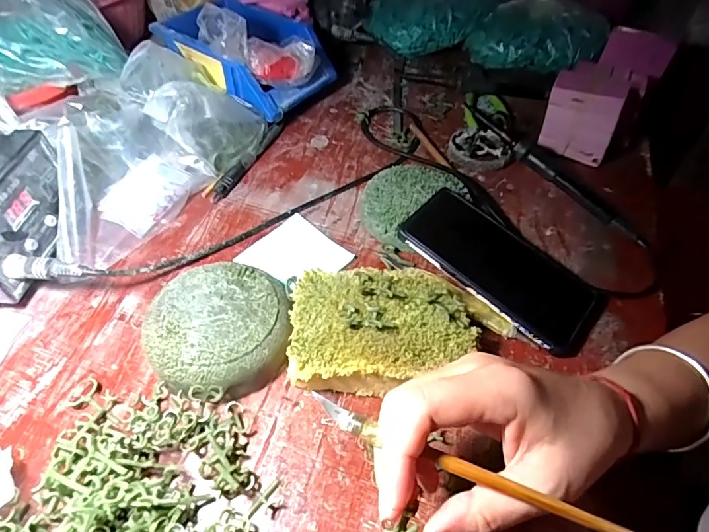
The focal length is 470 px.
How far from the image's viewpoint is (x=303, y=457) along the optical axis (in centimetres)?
30.5

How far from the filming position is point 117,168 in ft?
1.455

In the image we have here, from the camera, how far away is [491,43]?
64.8cm

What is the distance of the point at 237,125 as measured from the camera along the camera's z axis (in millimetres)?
479

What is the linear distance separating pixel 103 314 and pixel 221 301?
109 millimetres

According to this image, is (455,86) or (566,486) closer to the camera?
(566,486)

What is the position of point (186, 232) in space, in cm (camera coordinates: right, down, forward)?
(-15.6, -3.1, 43.2)

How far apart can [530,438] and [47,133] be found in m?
0.451

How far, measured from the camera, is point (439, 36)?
0.657m

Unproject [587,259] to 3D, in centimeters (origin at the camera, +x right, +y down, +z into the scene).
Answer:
(21.3, -0.6, 42.9)

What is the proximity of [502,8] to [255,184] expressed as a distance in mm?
451

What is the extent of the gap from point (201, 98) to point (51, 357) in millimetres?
260

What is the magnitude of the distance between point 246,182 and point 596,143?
1.223 feet

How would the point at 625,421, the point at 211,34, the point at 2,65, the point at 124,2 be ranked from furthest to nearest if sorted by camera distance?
the point at 124,2 > the point at 211,34 > the point at 2,65 > the point at 625,421

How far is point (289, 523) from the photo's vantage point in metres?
0.279

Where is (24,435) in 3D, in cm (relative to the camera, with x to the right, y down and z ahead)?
(-21.7, 11.2, 30.7)

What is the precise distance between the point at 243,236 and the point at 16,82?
265mm

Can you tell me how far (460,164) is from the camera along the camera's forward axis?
510 millimetres

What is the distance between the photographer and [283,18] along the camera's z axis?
565 mm

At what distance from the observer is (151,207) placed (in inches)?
16.96

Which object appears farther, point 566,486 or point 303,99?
point 303,99

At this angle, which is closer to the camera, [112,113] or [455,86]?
[112,113]

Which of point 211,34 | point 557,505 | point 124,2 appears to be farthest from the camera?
point 124,2
